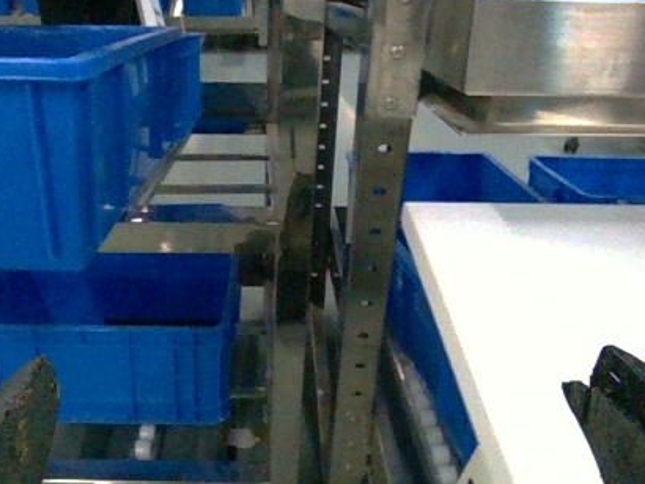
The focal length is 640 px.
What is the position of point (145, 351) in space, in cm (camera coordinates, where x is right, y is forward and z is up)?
(-25.5, 90.3, -15.8)

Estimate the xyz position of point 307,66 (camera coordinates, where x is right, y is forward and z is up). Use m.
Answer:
(-0.015, 0.593, 0.163)

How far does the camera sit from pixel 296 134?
2.052 ft

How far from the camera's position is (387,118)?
25.49 inches

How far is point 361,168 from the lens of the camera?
675 mm

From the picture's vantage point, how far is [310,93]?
610 mm

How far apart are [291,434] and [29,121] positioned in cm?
53.9

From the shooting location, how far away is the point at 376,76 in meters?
0.624

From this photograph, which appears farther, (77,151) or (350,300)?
(350,300)

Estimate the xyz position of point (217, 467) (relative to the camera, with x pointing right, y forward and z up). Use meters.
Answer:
(-0.150, 0.904, -0.323)

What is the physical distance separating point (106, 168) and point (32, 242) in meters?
0.092

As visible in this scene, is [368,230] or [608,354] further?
[368,230]

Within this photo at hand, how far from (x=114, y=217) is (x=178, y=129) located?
372 mm

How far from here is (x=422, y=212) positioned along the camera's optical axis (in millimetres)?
593

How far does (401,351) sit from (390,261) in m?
0.331

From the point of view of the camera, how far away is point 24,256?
1.634 feet

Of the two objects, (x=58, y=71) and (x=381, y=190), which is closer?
(x=58, y=71)

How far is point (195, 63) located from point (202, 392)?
1.807ft

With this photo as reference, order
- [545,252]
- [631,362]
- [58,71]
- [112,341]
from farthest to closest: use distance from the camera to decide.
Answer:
[112,341]
[545,252]
[58,71]
[631,362]

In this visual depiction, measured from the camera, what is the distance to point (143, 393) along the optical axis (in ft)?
3.062

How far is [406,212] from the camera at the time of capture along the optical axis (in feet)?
1.961

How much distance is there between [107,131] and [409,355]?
25.15 inches

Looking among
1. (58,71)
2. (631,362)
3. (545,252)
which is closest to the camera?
(631,362)
